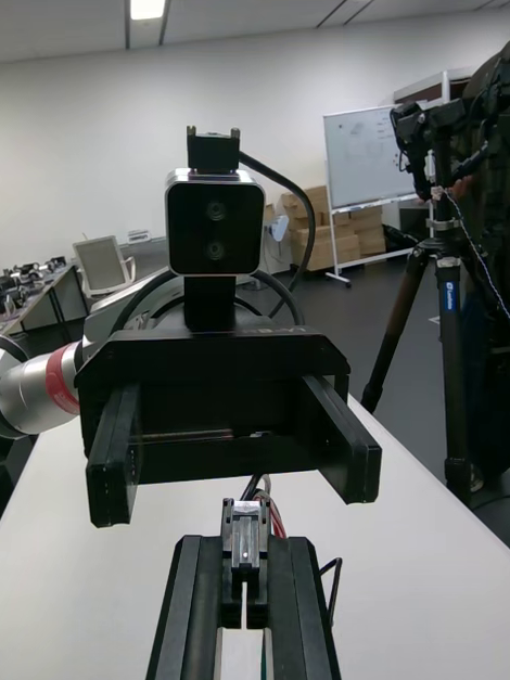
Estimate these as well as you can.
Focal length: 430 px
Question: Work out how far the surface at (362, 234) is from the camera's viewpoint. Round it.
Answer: Around 4.7 m.

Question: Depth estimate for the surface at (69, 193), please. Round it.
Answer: Around 4.5 m.

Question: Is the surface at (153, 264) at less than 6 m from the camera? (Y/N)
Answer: Y.

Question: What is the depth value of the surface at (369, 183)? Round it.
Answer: Around 4.5 m.

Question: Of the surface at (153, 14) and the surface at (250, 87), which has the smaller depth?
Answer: The surface at (153, 14).

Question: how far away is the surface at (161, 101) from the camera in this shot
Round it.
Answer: Around 4.5 m.

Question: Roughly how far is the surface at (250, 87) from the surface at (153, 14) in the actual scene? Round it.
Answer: Around 1.2 m.

